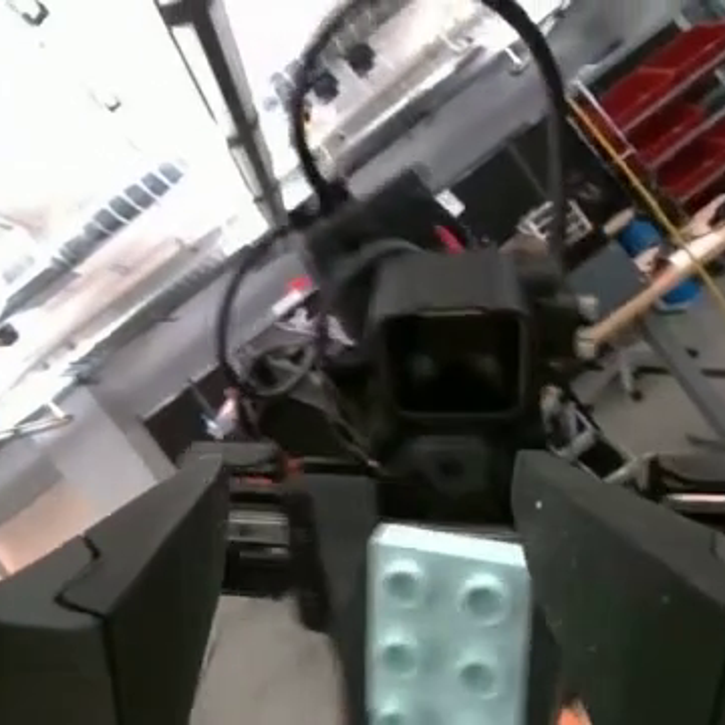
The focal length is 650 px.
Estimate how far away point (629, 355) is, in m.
3.550
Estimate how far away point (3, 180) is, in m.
3.440
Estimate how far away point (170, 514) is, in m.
0.079
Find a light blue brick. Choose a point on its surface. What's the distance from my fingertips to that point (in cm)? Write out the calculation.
Where the fingertips would meet: at (369, 477), depth: about 10.9 cm
Light blue brick: at (450, 585), depth: about 13.0 cm
Ahead = object depth - fingertip depth = 13.0 - 10.9 = 2.1 cm
Right of the fingertips: about 1.8 cm
Down from the fingertips: about 2.5 cm
Total distance = sqrt(ahead^2 + right^2 + down^2) = sqrt(2.1^2 + 1.8^2 + 2.5^2) = 3.7 cm
